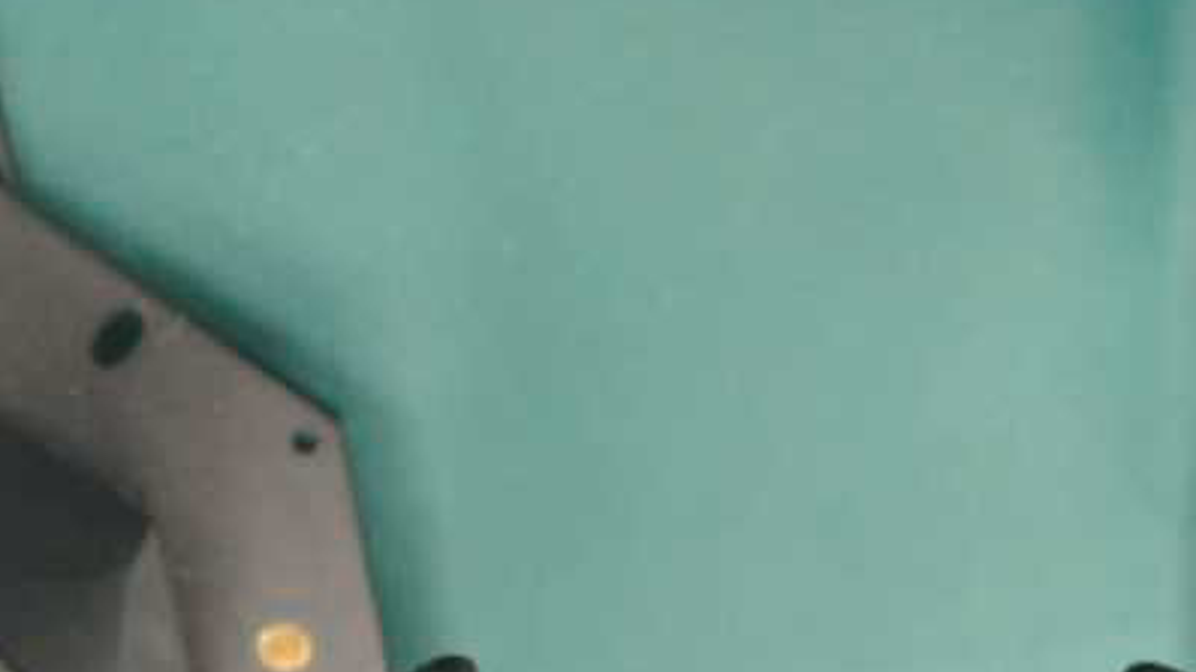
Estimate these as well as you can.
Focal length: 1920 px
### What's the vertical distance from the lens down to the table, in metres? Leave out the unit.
0.403

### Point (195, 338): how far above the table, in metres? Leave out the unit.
0.018

